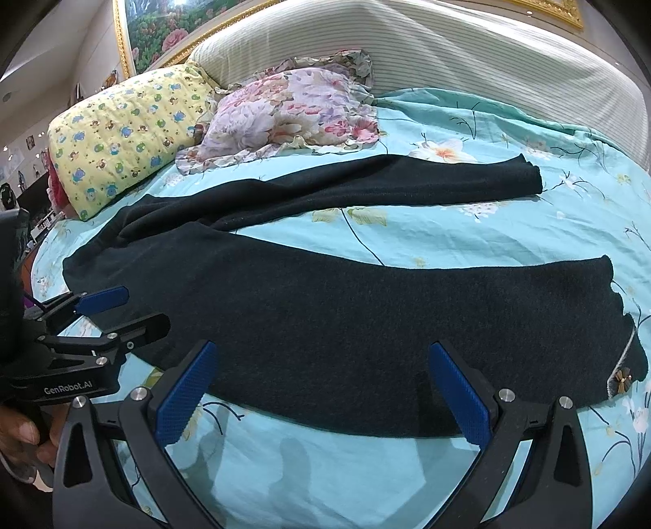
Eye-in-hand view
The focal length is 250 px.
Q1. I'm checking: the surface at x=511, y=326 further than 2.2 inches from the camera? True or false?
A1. true

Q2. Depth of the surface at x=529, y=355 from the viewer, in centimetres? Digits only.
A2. 10.2

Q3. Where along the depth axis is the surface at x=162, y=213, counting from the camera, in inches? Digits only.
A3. 11.6

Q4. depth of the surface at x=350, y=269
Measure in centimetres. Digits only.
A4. 19.1

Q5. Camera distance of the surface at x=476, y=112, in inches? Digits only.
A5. 13.7

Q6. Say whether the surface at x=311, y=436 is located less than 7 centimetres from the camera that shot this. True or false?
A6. false

